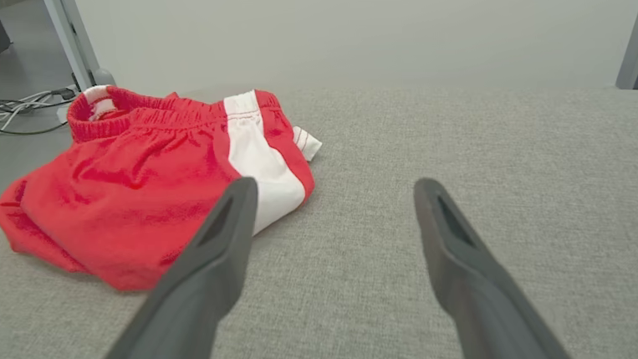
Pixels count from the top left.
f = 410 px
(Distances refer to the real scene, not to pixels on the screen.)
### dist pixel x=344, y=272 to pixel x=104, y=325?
12cm

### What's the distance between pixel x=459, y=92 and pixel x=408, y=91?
5cm

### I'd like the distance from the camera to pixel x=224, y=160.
24cm

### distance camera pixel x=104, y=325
21cm

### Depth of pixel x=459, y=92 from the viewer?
38cm

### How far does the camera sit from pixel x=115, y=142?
27cm

